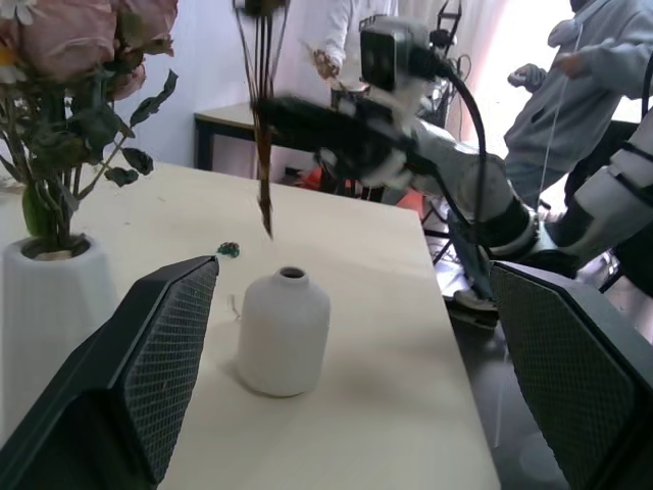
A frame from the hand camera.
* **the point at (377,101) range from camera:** 0.31 m
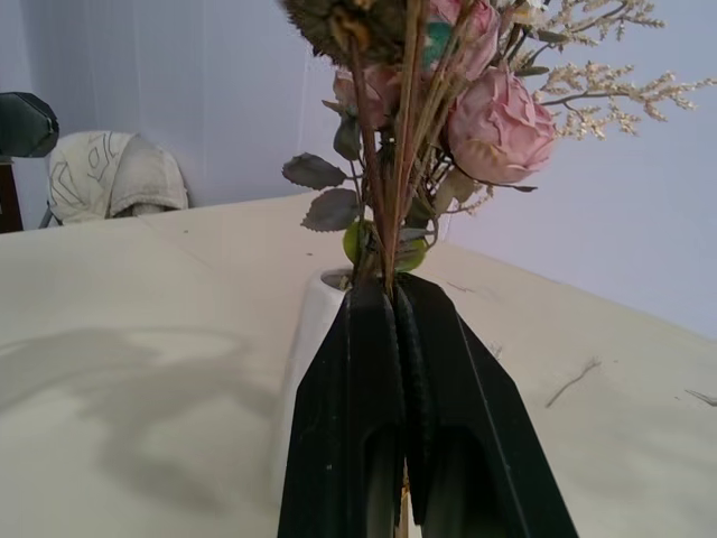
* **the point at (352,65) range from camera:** 0.10 m
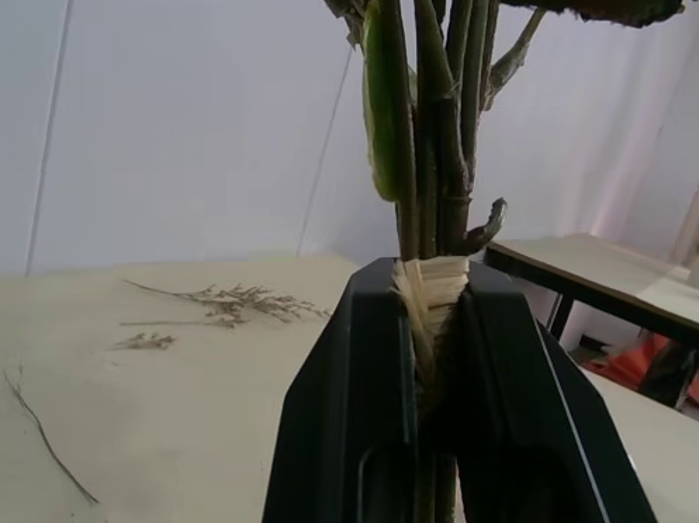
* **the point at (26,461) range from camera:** 0.29 m
